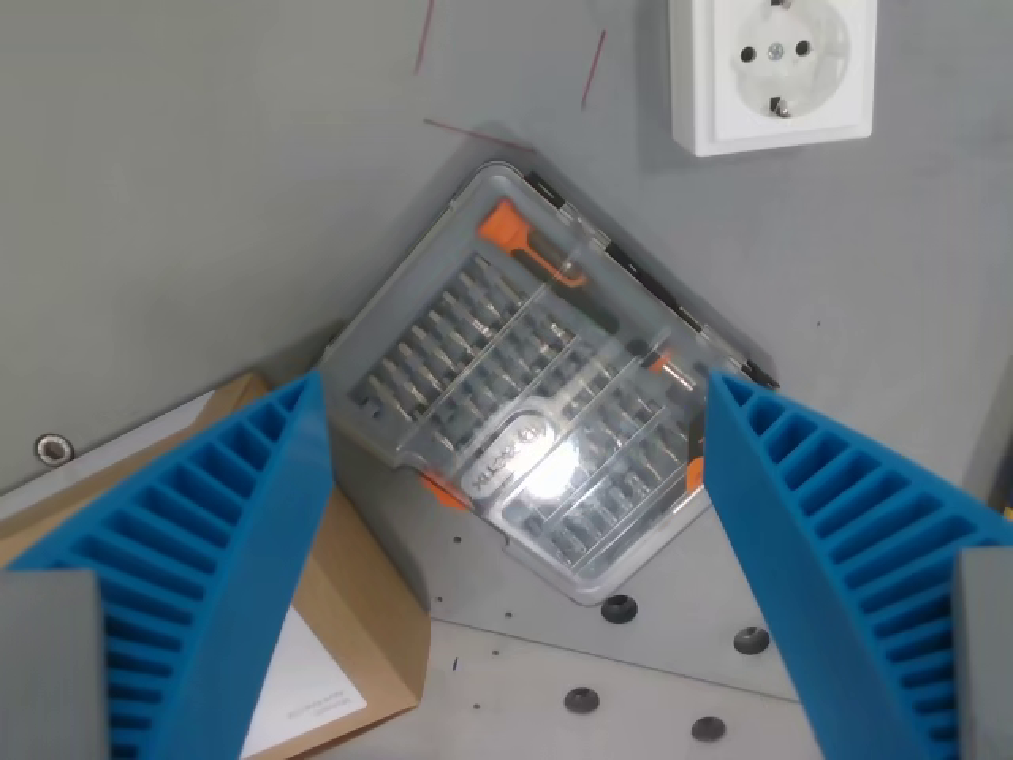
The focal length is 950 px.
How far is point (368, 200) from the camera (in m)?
0.391
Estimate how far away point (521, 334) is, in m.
0.396
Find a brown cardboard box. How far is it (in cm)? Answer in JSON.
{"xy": [356, 605], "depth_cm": 40.6}
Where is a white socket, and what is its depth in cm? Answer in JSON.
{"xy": [768, 72], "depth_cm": 33.9}
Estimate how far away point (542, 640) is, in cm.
48.6
